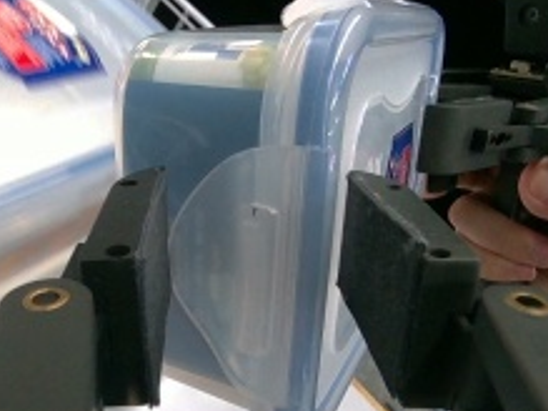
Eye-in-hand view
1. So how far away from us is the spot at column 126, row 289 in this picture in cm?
7.9 centimeters
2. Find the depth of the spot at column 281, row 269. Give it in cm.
12.9 centimeters
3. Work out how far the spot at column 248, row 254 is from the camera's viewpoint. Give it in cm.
13.4 centimeters
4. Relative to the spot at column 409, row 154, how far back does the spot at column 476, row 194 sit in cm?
8.4 centimeters
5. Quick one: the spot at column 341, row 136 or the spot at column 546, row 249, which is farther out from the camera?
the spot at column 546, row 249
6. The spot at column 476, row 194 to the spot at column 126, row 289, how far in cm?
23.2 centimeters
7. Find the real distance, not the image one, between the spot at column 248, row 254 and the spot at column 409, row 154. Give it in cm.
8.3 centimeters
